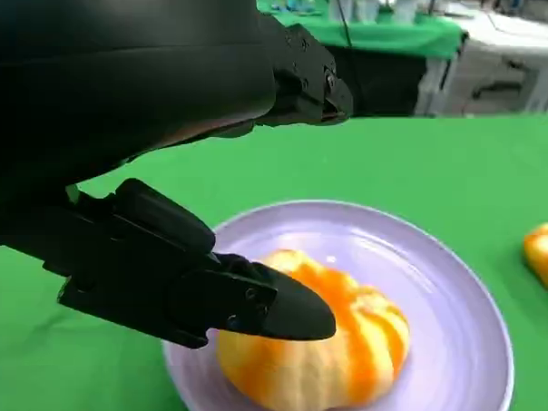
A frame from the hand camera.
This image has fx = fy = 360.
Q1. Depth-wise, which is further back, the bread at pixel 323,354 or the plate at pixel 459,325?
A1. plate

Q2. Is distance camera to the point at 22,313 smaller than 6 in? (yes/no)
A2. no

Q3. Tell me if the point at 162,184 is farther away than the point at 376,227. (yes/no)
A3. yes

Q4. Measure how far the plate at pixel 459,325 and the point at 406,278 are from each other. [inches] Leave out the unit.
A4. 1.8

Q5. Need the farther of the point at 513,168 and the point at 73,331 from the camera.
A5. point at 513,168

